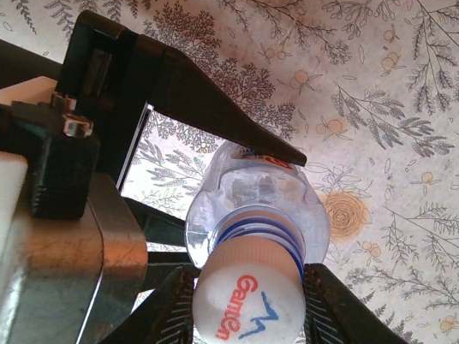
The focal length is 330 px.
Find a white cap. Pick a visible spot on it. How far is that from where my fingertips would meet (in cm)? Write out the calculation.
Where the fingertips would meet: pixel (248, 281), depth ≈ 9.6 cm
White cap: pixel (249, 301), depth ≈ 8.8 cm
Forward = object depth − fingertip depth = 8.8 − 9.6 = -0.8 cm
Right of the fingertips ≈ 0.0 cm
Down from the fingertips ≈ 0.3 cm
Distance = √(forward² + right² + down²) = √((-0.8)² + 0.0² + 0.3²) = 0.9 cm
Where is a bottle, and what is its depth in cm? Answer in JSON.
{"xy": [256, 222], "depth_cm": 11.1}
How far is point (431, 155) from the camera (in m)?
0.268
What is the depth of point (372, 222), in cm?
28.6
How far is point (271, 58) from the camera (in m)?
0.255
